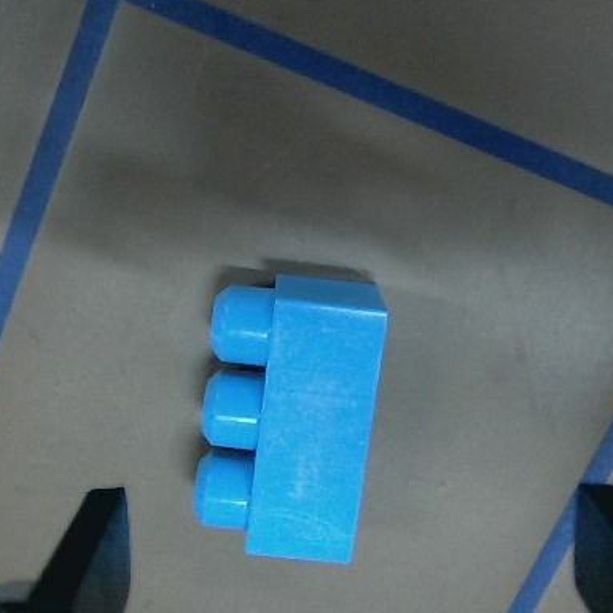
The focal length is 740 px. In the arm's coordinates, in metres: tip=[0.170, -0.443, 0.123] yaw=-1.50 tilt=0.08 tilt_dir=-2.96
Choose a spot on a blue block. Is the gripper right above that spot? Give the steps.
Blue block: pixel (288, 422)
Going straight down, the gripper lands at: (336, 365)
Offset right in the picture ≈ -0.015 m
Offset up in the picture ≈ -0.020 m
Picture right, in the arm's axes = (cos(yaw), sin(yaw)) = (cos(-1.50), sin(-1.50)) = (0.071, -0.997)
Picture up, in the arm's axes = (-sin(yaw), cos(yaw)) = (0.997, 0.071)
Move = offset right · picture right + offset up · picture up = -0.015 · (0.071, -0.997) + (-0.020) · (0.997, 0.071) = (-0.021, 0.014) m
Goal = tip + move = (0.170, -0.443) + (-0.021, 0.014) = (0.149, -0.429) m
Distance to move = √((-0.021)² + 0.014²) = 0.025 m
Lined up (within 0.02 m)? 0.025 ≥ 0.02, so no
